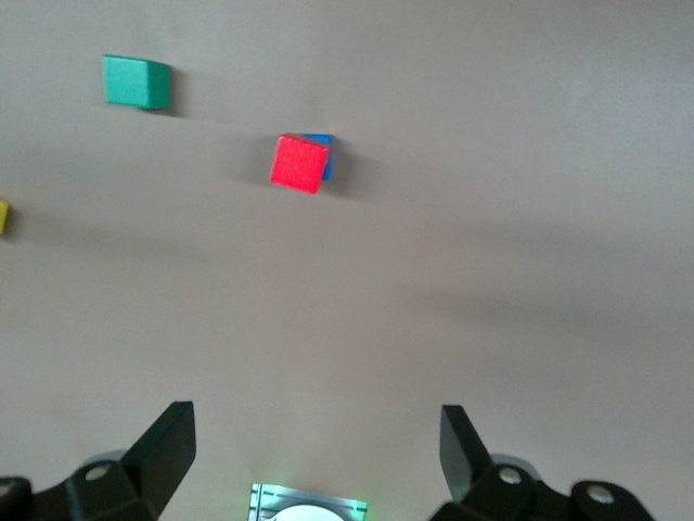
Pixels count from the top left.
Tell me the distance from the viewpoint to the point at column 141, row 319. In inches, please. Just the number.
24
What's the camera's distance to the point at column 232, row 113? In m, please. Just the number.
0.50
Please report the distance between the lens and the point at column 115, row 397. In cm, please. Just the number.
65
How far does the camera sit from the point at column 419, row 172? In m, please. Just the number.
0.51
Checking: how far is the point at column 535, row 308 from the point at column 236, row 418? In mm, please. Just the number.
470
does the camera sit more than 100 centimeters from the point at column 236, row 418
No.
